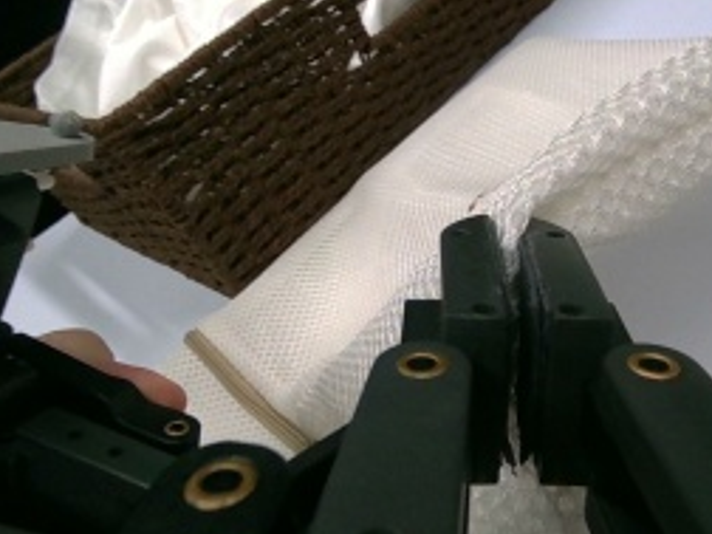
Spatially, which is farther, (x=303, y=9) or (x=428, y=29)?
(x=428, y=29)

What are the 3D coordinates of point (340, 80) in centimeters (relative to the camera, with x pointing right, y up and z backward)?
(-0.8, 10.5, -34.6)

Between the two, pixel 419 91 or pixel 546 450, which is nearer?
pixel 546 450

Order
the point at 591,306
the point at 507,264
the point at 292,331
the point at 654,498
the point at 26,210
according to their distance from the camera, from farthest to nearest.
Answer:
1. the point at 292,331
2. the point at 26,210
3. the point at 507,264
4. the point at 591,306
5. the point at 654,498

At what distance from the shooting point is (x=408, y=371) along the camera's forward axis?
0.238ft

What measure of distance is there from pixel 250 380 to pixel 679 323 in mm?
190

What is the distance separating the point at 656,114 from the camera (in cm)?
14.0

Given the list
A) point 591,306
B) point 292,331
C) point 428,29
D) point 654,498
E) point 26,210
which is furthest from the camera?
point 428,29

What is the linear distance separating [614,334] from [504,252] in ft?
0.116

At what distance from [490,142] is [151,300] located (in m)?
0.228

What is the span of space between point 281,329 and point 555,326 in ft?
0.791

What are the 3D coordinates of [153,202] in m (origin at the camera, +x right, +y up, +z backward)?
(-0.097, 0.032, -0.317)

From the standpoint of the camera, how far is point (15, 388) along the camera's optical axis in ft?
0.450

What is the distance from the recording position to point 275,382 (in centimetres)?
28.6

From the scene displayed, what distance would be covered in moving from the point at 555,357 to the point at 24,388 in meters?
0.113

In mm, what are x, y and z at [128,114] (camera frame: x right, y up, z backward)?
(-97, 67, -282)

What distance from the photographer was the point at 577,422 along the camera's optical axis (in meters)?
0.077

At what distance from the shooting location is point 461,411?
64 mm

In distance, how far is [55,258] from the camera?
1.632 ft

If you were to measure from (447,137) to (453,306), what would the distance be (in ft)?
0.991

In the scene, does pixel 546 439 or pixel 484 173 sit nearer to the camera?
pixel 546 439

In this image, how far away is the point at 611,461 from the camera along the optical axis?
0.070 metres

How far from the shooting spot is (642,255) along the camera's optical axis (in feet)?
0.824
